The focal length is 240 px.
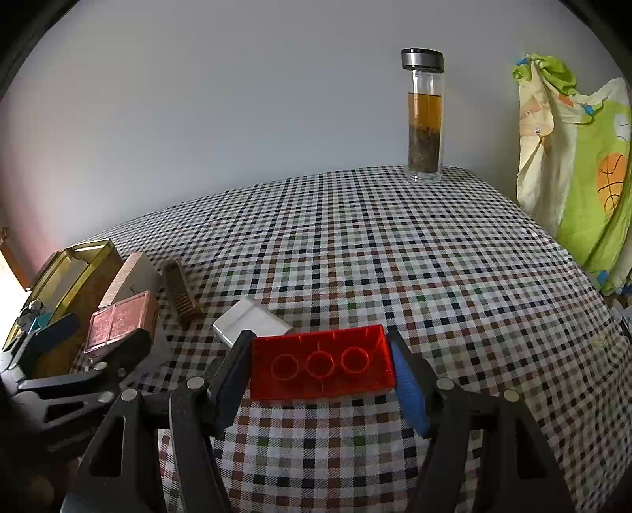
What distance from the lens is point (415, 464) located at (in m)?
0.081

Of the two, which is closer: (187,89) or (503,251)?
(503,251)

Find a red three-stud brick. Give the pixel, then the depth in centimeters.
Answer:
(322,365), 10.3 centimeters

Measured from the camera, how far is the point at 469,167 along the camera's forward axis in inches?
13.99

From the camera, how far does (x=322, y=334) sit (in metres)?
0.110

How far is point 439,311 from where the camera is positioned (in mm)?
149

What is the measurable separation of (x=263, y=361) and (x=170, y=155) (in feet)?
1.347

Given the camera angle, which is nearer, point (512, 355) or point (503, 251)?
point (512, 355)

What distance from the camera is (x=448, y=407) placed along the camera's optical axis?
6.1cm

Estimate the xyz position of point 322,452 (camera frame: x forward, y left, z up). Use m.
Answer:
(0.094, -0.001, -0.088)

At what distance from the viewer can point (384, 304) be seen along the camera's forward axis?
16.1 cm

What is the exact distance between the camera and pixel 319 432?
0.103 m

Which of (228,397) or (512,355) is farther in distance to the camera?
(512,355)

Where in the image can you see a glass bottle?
[424,114]

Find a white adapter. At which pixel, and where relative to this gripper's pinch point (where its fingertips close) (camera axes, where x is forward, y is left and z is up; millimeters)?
(252, 319), offset (11, 41, 7)

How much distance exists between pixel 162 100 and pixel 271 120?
0.200 meters

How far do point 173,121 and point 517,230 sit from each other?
51.7cm

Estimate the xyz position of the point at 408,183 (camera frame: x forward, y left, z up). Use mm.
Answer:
(306, -124, 122)

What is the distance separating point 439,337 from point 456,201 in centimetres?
20.3

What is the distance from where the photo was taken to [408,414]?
7.6 cm

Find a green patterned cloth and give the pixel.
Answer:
[580, 165]
